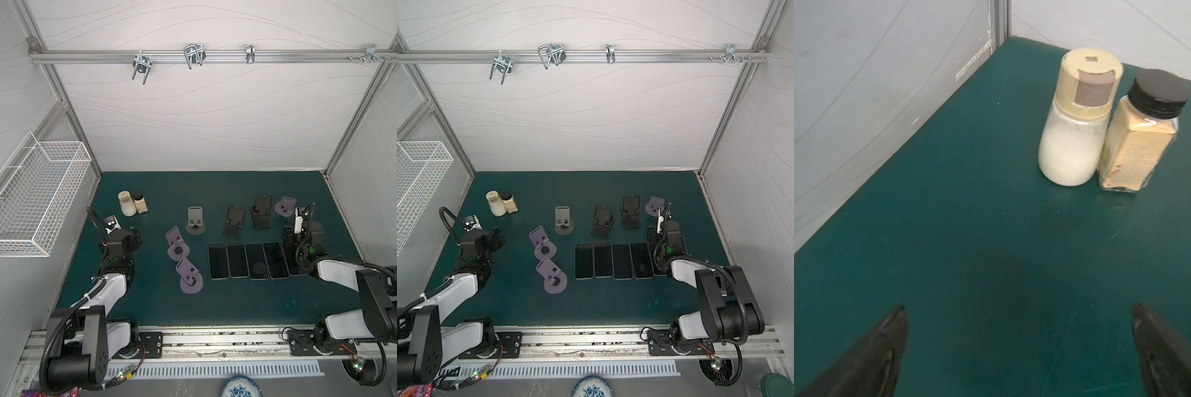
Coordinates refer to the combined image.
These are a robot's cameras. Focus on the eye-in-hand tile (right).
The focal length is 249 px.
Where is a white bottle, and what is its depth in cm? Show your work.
Position in the image: (1075, 127)
Opposite edges: (1049, 109), (1108, 125)
Apparent size = √((1108 - 1049)² + (125 - 109)²) = 61 px
Physical size ≈ 5.2 cm
Distance from the camera = focal length · physical size / apparent size = 249 · 5.2 / 61 = 21.2 cm
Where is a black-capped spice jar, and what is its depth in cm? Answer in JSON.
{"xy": [1140, 135], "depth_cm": 20.2}
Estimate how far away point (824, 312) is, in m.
0.188
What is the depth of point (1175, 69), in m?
0.413
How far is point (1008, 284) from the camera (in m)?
0.205
